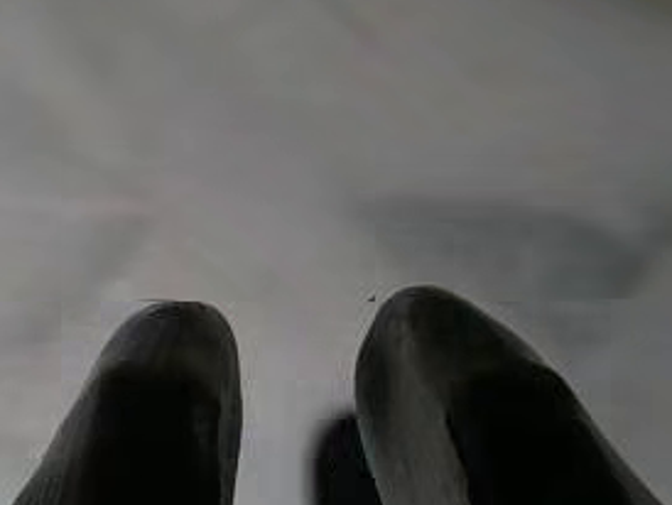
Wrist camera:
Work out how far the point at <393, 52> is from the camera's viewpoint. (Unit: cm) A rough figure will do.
75 cm, roughly.
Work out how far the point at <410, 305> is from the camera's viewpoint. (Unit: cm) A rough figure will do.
10 cm, roughly.
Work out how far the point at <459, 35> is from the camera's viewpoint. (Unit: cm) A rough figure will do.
76 cm, roughly.
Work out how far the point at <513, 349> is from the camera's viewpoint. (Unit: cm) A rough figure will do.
8 cm, roughly.
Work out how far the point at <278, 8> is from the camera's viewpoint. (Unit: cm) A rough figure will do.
75 cm, roughly.
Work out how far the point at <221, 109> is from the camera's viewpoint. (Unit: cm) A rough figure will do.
73 cm, roughly.
